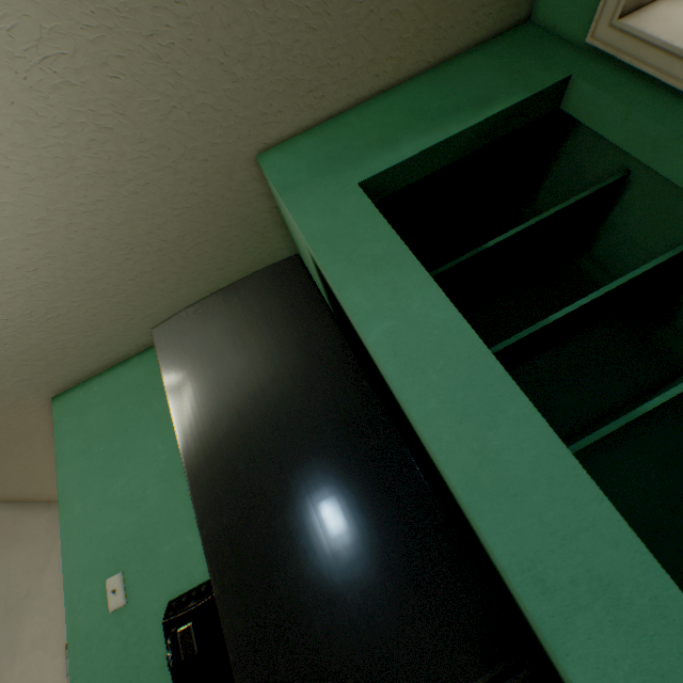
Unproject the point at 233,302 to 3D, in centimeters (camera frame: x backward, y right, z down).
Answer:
(-118, -37, -13)

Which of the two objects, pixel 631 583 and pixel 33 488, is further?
pixel 33 488

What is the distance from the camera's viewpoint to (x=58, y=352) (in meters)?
1.74

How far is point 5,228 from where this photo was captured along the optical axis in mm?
1207

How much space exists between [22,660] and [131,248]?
9.74ft

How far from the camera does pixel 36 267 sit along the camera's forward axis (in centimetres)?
136

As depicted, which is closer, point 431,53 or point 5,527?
point 431,53

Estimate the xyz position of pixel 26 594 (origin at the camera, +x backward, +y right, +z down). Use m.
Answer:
(-2.51, -2.32, 1.86)

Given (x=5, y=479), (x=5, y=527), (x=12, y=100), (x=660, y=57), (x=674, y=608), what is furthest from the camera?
(x=5, y=527)

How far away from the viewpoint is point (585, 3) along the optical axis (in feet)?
4.06

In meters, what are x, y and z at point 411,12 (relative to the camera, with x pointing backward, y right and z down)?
(-1.23, 0.25, -1.19)

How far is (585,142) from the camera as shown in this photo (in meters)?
1.48

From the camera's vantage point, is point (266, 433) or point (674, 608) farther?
point (266, 433)

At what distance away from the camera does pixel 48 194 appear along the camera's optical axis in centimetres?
118

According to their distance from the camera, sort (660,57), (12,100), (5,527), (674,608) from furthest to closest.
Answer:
1. (5,527)
2. (660,57)
3. (12,100)
4. (674,608)

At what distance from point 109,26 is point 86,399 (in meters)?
1.75

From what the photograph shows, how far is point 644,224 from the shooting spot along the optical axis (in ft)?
4.67

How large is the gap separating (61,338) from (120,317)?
0.92 ft

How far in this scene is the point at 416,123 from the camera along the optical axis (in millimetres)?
1306

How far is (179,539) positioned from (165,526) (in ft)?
0.31

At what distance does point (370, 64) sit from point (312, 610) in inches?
69.5

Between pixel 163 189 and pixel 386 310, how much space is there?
103 cm

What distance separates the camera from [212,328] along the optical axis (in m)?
1.15
